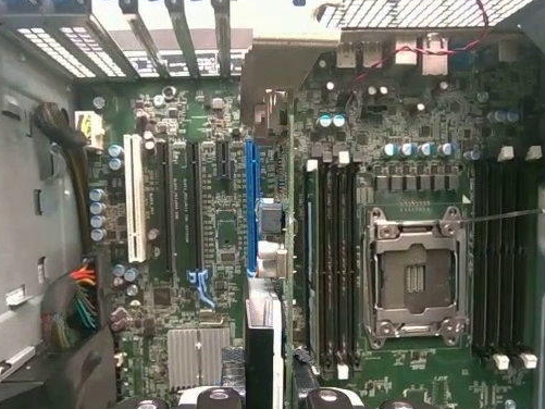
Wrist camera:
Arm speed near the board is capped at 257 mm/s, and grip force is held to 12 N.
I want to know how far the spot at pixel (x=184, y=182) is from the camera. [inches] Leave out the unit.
11.7

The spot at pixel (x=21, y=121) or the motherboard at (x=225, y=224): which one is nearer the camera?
spot at pixel (x=21, y=121)

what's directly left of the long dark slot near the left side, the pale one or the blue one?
the pale slot

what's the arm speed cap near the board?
The arm speed cap is 257 mm/s.

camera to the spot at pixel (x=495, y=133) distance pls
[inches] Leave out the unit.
12.5

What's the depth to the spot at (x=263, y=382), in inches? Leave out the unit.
4.7

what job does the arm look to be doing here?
It looks like work on the parts inside an open desktop computer.

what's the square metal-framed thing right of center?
It's the CPU socket with its metal retention frame.

